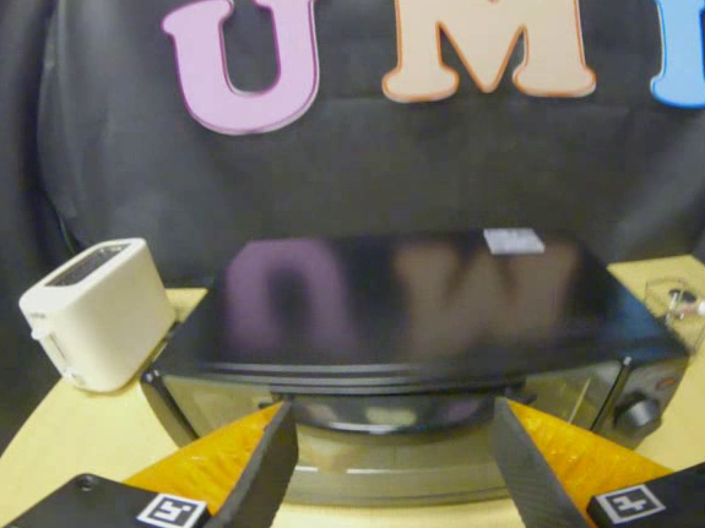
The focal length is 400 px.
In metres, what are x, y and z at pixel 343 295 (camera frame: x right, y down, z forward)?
(-0.006, 0.025, 0.280)

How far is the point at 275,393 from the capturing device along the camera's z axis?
7.97 inches

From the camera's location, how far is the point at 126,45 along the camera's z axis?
0.541 metres

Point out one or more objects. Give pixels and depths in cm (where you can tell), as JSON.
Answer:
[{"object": "dark handle bar", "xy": [390, 413], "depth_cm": 19.0}, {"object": "control knob", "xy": [639, 409], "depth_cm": 18.4}, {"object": "small clear container", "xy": [681, 308]}, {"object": "toaster oven", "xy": [408, 338], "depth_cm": 22.7}]

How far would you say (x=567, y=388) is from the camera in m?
0.190

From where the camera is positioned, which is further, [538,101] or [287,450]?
[538,101]

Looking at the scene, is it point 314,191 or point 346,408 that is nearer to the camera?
point 346,408

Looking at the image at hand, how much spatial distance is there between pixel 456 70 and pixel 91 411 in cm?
74.8

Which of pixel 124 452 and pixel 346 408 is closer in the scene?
pixel 346 408

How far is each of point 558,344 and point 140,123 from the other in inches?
28.76

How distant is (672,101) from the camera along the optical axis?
19.06 inches

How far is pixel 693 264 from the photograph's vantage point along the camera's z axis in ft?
1.874

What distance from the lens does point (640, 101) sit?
0.498 m

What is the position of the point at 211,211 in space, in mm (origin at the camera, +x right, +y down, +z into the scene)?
(-252, -105, 679)

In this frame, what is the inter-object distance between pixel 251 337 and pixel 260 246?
0.526 ft

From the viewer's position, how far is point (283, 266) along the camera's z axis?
0.335 m

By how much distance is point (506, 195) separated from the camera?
0.616 m

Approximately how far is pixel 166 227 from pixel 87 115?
314 millimetres
